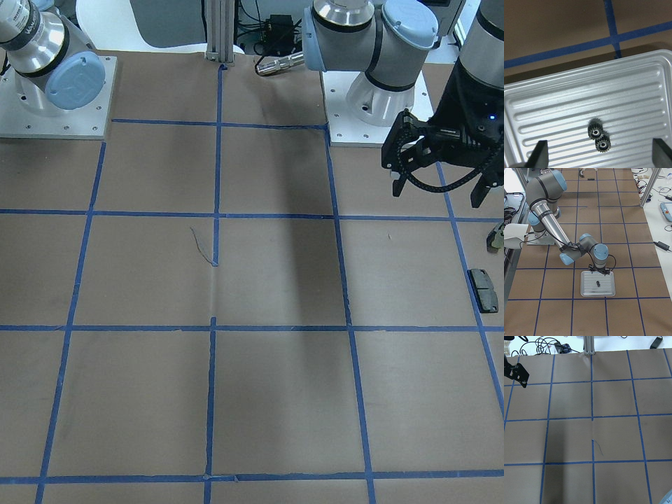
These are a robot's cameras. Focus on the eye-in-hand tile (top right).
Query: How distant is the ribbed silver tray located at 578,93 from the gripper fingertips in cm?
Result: 8.8 centimeters
